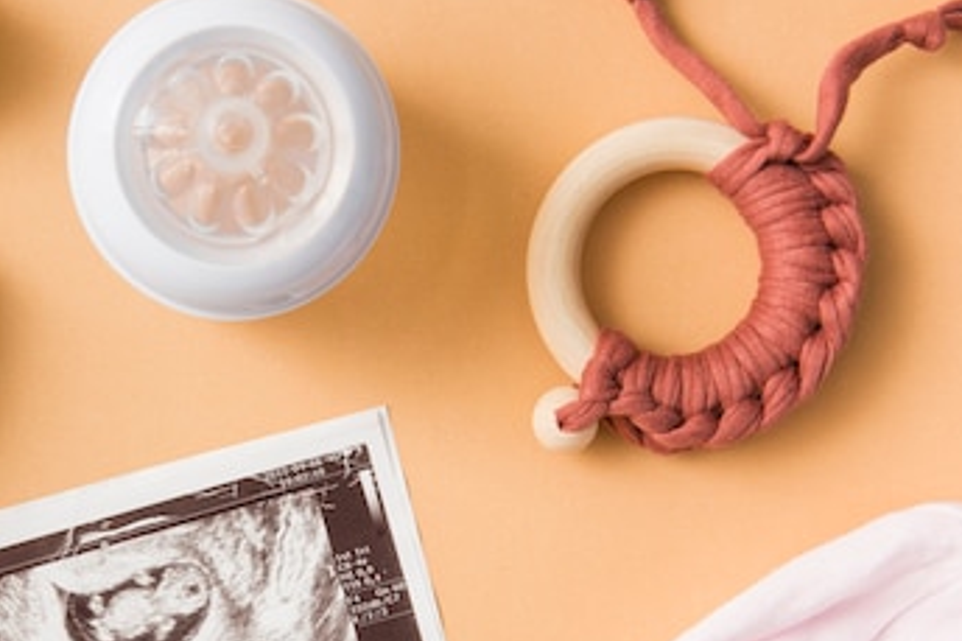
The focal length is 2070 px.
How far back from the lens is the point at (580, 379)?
around 49.0 centimeters

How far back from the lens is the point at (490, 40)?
around 49.7 centimeters

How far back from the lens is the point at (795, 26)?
around 49.8 centimeters

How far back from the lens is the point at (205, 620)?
around 50.3 centimeters

